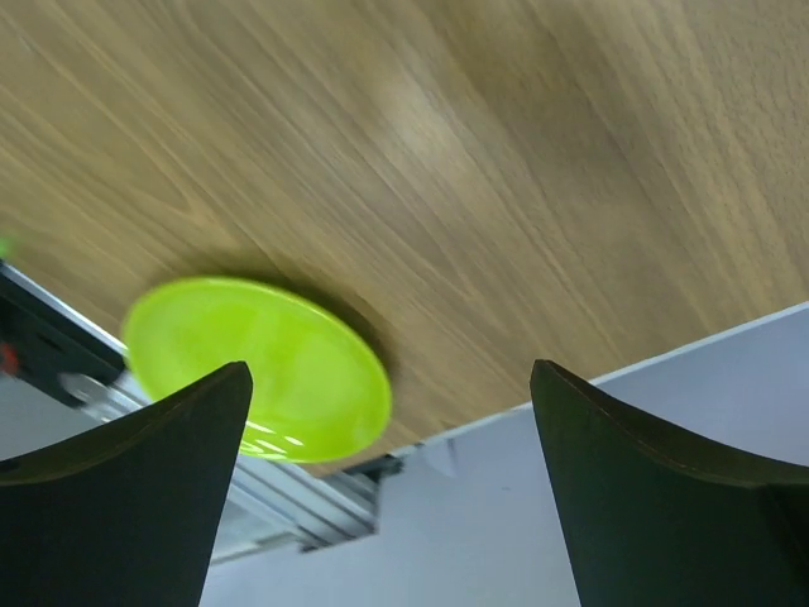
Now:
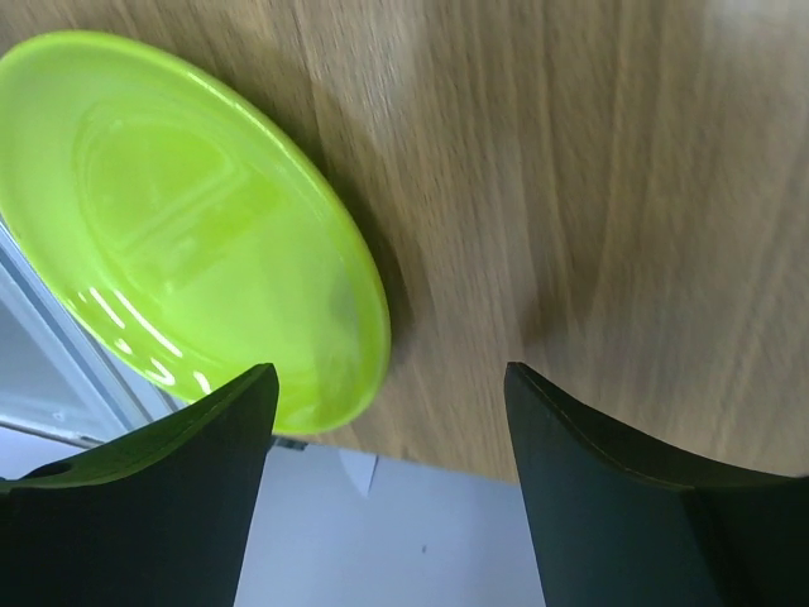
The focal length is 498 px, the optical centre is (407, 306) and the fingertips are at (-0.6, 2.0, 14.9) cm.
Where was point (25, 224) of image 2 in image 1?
[156, 387]
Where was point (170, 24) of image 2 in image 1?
[190, 262]
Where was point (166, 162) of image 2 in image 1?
[219, 327]
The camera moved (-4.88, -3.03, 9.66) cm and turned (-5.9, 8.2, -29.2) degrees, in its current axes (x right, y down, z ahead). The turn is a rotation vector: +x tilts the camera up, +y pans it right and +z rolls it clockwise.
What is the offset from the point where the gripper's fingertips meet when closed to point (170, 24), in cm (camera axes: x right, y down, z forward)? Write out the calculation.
In image 1: (190, 262)
Lens distortion: small
Corrected for the turn = (190, 262) rotated by (5.9, -8.2, 29.2) degrees = (164, 77)
Disparity in y = 77 - 24 = 53 px
Pixels from centre = 77 - 306 = -229 px
Depth = (focal length · move down - pixels from centre · move ahead) / disparity = (498 · (-3.03) - (-229) · 9.66) / 53 = (-1508.94 - (-2212.14)) / 53 = 703.2 / 53 = 13.3 cm
Right of the camera ≈ -6.4 cm
Down from the camera ≈ -7.7 cm
Offset = (right, down, depth) - fingertips = (-6.4, -7.7, 13.3) - (-0.6, 2.0, 14.9) = (-5.8, -9.7, -1.6) cm
Would the fingertips close on that exact spot? no
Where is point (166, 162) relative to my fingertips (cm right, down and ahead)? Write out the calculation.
In image 1: (219, 327)
Lens distortion: small
Corrected for the turn = (219, 327) rotated by (5.9, -8.2, 29.2) degrees = (161, 157)
Disparity in x = 161 - 166 = -5 px, too small to triangulate
Depth ≈ 15.4 cm
Right of the camera ≈ -7.6 cm
Down from the camera ≈ -4.5 cm
Offset = (right, down, depth) - fingertips = (-7.6, -4.5, 15.4) - (-0.6, 2.0, 14.9) = (-7.0, -6.5, 0.5) cm
Would the fingertips close on that exact spot? no
